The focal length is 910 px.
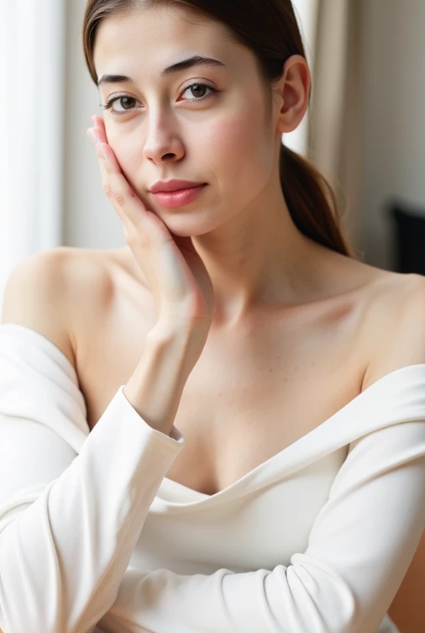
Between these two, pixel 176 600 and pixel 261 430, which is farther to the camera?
pixel 261 430

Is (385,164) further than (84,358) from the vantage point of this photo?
Yes

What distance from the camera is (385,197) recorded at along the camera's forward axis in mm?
5123

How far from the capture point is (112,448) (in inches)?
42.4

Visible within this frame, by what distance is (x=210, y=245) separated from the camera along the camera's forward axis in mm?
1418

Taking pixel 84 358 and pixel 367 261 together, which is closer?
pixel 84 358

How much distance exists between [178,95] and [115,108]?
3.8 inches

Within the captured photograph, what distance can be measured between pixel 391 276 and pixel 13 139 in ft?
5.02

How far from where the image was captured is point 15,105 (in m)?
2.59

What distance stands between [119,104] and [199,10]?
16 cm

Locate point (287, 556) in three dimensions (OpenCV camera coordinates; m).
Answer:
(0.10, 0.33, 1.27)

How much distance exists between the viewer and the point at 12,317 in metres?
1.33

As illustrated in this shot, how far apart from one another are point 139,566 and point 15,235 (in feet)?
4.97

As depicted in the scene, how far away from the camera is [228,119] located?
1.18m

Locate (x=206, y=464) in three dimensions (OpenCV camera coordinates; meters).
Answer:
(-0.01, 0.21, 1.32)

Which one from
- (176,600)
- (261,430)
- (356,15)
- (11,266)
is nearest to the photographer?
(176,600)

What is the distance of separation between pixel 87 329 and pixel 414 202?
400 centimetres

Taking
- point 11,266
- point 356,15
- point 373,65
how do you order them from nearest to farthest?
point 11,266 < point 356,15 < point 373,65

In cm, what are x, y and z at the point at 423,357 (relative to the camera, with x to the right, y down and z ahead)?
(27, 5, 119)

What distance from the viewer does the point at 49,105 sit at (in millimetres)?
2843

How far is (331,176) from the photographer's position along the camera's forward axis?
3740mm

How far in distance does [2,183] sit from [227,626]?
1.80m

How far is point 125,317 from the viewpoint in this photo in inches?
55.0
